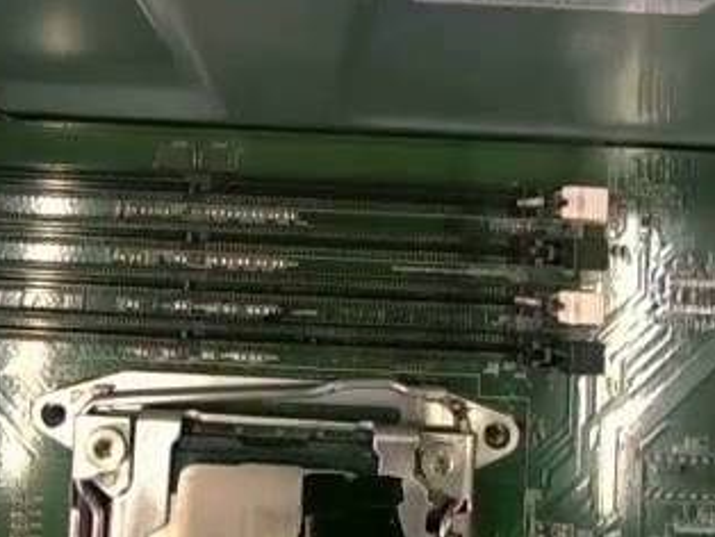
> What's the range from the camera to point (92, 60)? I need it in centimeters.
14.8 cm.
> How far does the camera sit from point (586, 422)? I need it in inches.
7.9 in.
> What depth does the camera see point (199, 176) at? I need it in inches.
7.5 in.
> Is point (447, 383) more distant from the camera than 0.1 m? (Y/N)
Y.
